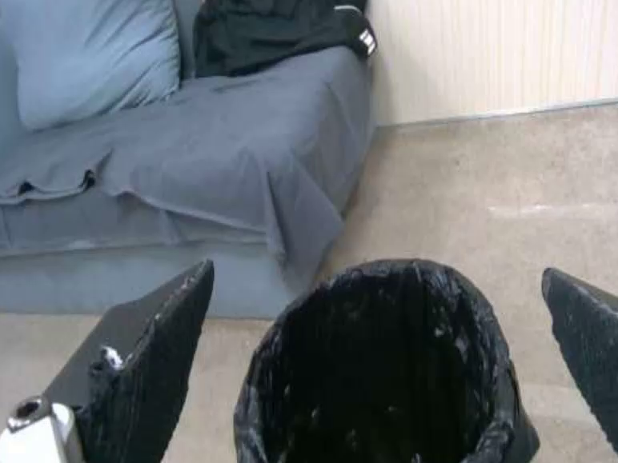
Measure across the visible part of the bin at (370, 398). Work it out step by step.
Physical span ~ 24.5 cm
Edge pixels: (238, 401), (520, 396)
Apparent span = sqrt((520 - 238)**2 + (401 - 396)**2) = 282 px
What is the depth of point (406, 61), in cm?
123.8
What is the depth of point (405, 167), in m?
1.141
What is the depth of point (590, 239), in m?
0.771
